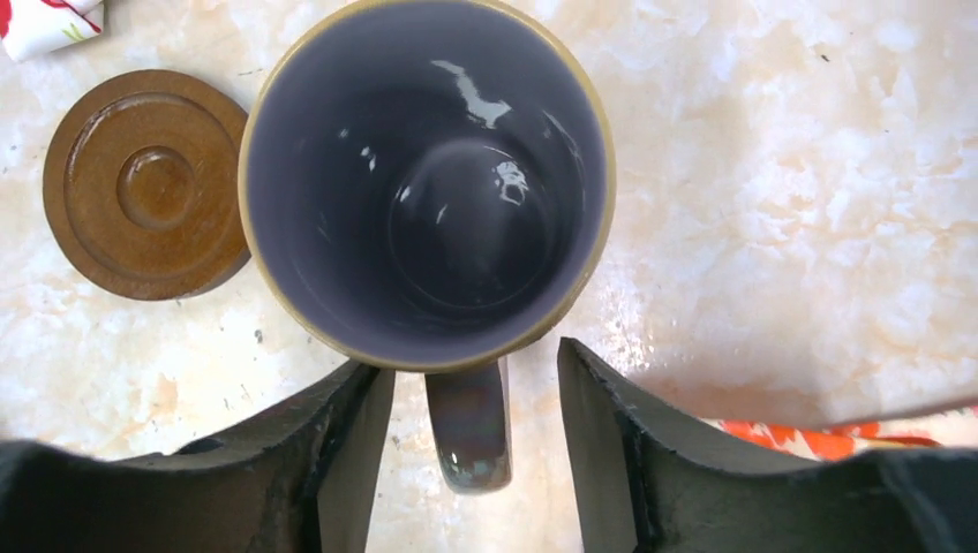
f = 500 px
### Suppose the picture is rotated 270 degrees counterclockwise. Is the red-flowered cloth at (42, 23) then in the top or bottom half?
top

### Would a gripper entering from the right border of the photo reach the red-flowered cloth at (42, 23) sooner than one entering from the left border?
no

